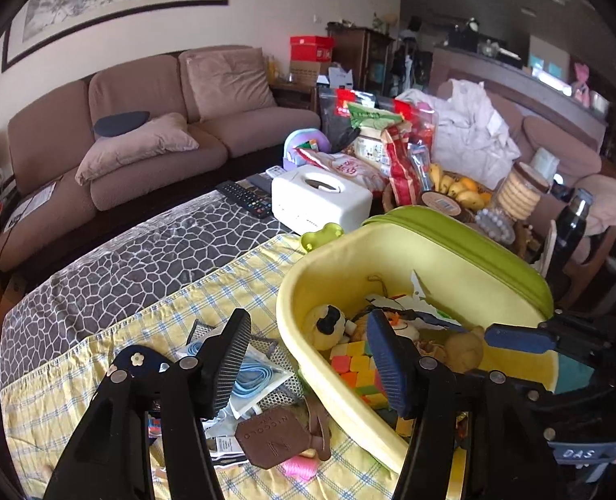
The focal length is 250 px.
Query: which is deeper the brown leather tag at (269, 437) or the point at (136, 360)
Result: the point at (136, 360)
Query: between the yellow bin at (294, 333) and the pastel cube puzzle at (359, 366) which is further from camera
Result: the pastel cube puzzle
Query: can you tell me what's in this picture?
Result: it's a living room with a brown couch along the wall, a cloth-covered surface crowded with snacks, fruit and odds and ends, and a tub of toys near two black gripper fingers.
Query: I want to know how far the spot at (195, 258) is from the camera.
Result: roughly 42 centimeters
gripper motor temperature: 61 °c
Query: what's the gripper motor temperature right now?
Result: the gripper motor is at 61 °c.
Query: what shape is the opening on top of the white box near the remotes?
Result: it's an oval.
